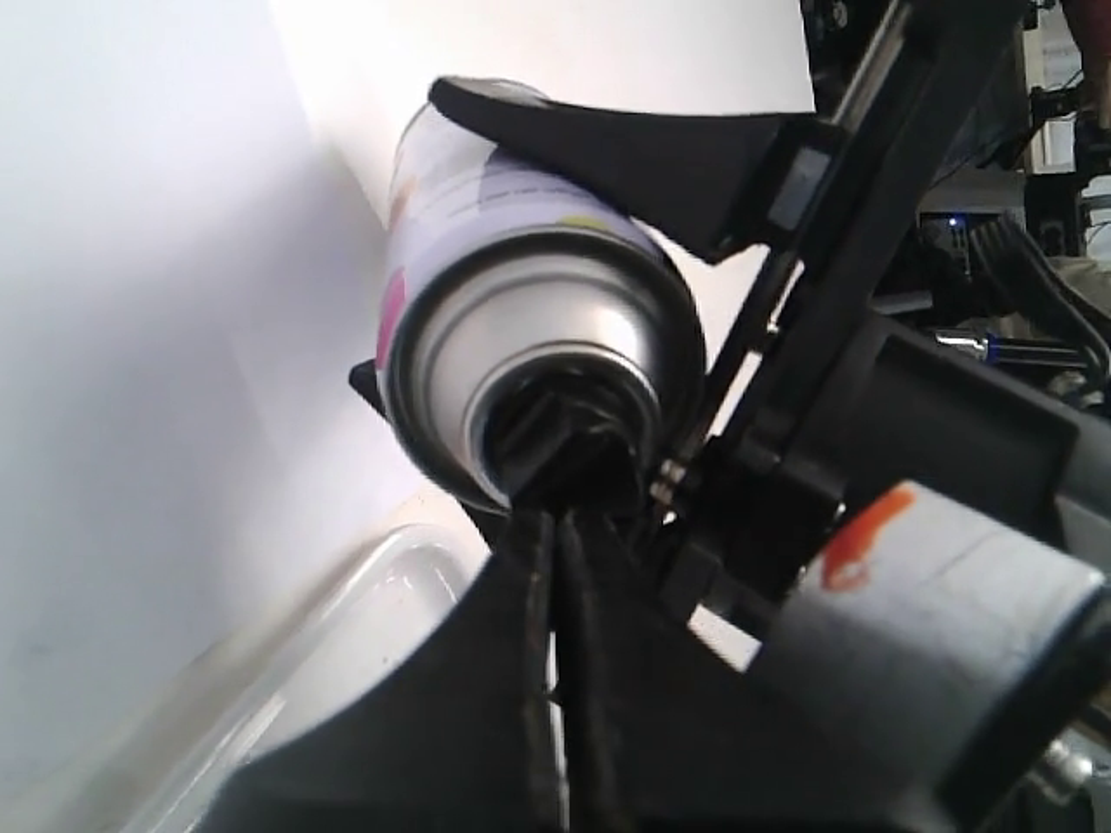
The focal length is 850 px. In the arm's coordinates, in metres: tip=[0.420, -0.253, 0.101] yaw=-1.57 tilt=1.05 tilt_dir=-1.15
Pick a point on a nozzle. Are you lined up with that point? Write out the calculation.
Nozzle: pixel (556, 436)
Where the gripper would land if it went straight down: (53, 522)
Offset right in the picture ≈ -0.001 m
Offset up in the picture ≈ 0.024 m
Picture right, in the arm's axes = (cos(yaw), sin(yaw)) = (cos(-1.57), sin(-1.57)) = (0.001, -1.000)
Picture up, in the arm's axes = (-sin(yaw), cos(yaw)) = (1.000, 0.001)
Move = offset right × picture right + offset up × picture up = -0.001 × (0.001, -1.000) + 0.024 × (1.000, 0.001) = (0.024, 0.001) m
Target = tip + move = (0.420, -0.253) + (0.024, 0.001) = (0.444, -0.252) m
Length of the move = √(0.024² + 0.001²) = 0.024 m
Lined up (within 0.02 m)? 0.024 ≥ 0.02, so no
